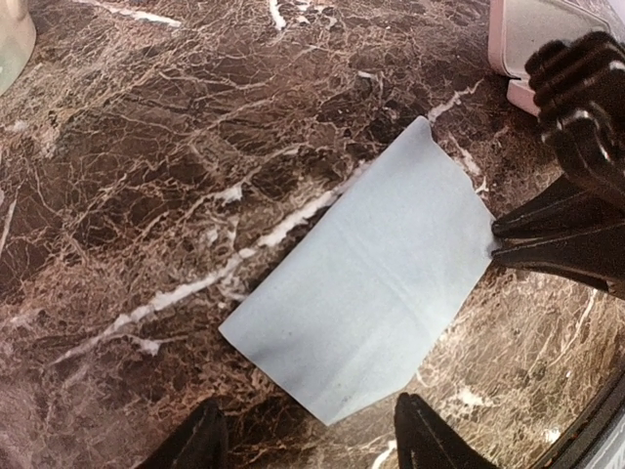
**the spot at pixel column 210, row 150 further than 30 centimetres from cam
Return a boolean.**
false

**The spot at pixel column 210, row 150 is how far from the spot at pixel column 55, row 252?**
about 8.3 centimetres

**At what distance from the camera does the spot at pixel column 34, row 250 appear?**
about 11.5 centimetres

